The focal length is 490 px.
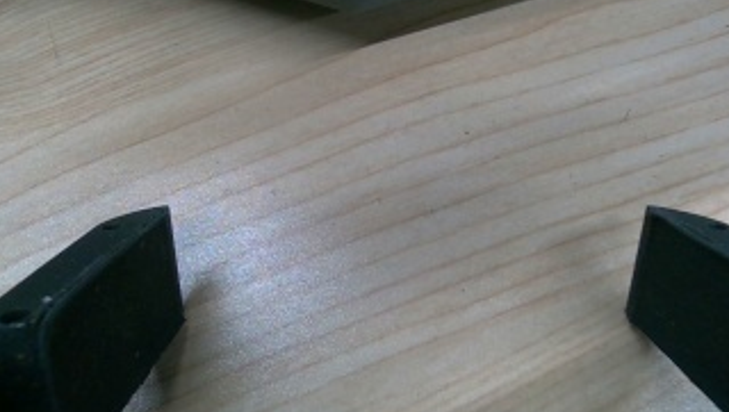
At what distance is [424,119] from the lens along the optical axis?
0.503 ft

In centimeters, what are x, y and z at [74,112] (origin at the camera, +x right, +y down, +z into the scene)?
(-8.5, -2.7, 14.1)

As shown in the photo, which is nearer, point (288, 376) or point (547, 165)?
point (288, 376)

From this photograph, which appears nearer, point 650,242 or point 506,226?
point 650,242

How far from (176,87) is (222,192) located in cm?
4.2

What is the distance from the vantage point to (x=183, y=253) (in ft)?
0.405

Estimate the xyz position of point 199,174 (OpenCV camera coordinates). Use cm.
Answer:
(-4.6, -0.9, 13.6)

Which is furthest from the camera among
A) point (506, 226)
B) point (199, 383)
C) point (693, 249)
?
point (506, 226)

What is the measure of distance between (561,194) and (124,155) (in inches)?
4.94

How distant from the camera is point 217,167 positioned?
0.138 metres

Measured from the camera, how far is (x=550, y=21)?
0.547 ft

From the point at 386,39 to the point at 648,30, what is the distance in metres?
0.087

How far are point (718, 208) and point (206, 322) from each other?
14.2 cm

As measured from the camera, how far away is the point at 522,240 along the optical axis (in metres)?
0.141

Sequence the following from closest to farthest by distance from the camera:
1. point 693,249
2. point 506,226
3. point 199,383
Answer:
point 693,249, point 199,383, point 506,226

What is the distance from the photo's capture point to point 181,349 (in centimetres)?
11.1

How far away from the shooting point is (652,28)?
0.165m

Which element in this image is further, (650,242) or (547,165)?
(547,165)

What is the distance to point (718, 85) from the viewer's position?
157 mm

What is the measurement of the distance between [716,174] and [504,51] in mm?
73

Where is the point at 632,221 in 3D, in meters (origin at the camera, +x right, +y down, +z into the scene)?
(0.077, 0.005, 0.142)

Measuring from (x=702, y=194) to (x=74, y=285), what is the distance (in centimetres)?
15.7

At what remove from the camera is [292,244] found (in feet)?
0.423
